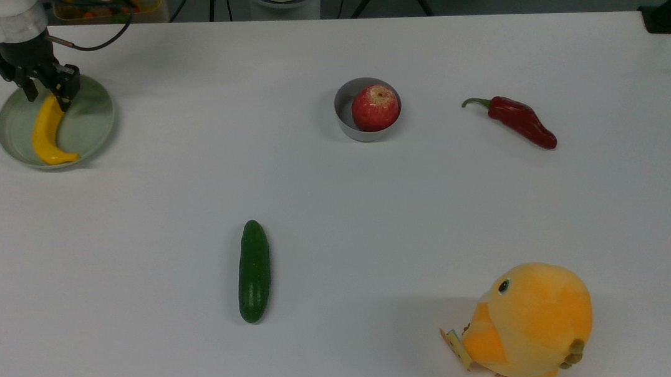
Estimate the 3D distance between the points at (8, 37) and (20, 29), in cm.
2.2
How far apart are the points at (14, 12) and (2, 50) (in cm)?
9.0
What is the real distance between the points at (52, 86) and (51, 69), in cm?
4.0
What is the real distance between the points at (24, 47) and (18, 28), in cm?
4.1
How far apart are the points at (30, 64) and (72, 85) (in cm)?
6.8
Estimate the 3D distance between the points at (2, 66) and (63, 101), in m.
0.099
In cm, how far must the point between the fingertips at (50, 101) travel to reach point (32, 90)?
3.2
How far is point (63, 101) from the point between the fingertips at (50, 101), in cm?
4.0
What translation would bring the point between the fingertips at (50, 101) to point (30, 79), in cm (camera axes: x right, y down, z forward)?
-1.8, -3.1, -2.8
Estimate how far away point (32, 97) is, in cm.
94.8
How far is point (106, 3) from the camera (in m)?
0.751
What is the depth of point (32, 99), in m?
0.949
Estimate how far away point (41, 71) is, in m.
0.867
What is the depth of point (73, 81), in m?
0.880
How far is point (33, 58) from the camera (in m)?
0.823
